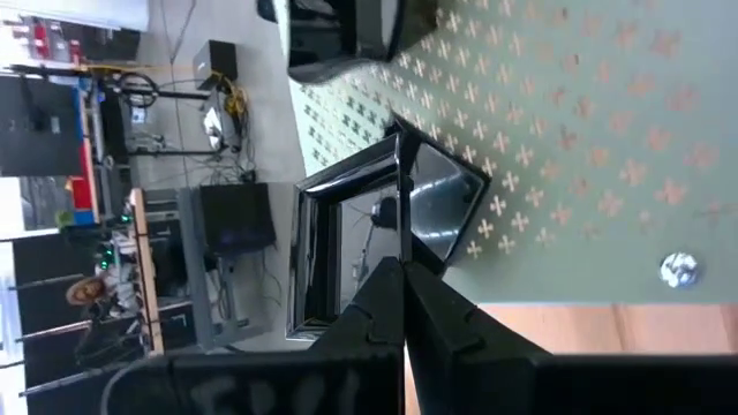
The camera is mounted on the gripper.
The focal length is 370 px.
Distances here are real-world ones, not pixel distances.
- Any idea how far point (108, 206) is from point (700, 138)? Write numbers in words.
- thirteen feet
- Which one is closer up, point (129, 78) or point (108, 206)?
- point (129, 78)
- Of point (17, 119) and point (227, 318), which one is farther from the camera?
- point (227, 318)
